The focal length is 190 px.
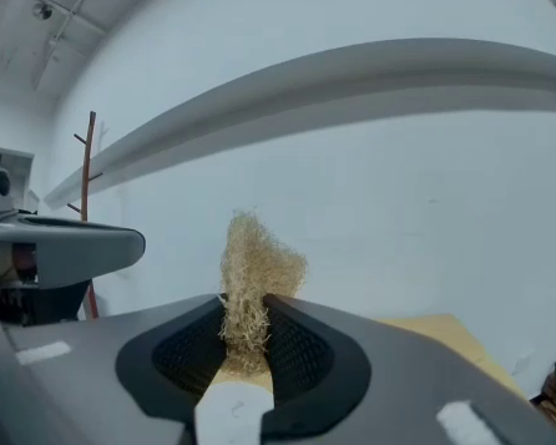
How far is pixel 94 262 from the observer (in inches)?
2.98

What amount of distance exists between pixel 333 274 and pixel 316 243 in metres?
0.10

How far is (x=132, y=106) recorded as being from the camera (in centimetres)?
58.4

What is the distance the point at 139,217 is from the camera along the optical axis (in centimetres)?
78.9

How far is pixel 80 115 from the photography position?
0.81 meters

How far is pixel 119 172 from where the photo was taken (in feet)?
2.76

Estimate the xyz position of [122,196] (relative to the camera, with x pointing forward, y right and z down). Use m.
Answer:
(0.831, -0.861, -0.133)

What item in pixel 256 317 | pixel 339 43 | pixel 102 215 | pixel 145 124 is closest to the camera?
pixel 256 317

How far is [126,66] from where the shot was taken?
61.3 cm

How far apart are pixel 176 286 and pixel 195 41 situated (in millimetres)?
1006

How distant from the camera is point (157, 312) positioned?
6.9cm

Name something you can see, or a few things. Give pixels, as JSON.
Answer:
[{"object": "plate", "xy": [232, 424]}]

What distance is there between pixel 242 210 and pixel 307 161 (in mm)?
261

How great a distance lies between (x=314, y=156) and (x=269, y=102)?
0.24 m

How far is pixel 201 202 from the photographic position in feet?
2.19

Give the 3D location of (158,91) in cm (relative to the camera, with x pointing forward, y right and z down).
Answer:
(53.3, -44.7, -50.5)

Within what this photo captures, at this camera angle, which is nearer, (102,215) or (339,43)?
(339,43)

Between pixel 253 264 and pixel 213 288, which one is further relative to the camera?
pixel 213 288
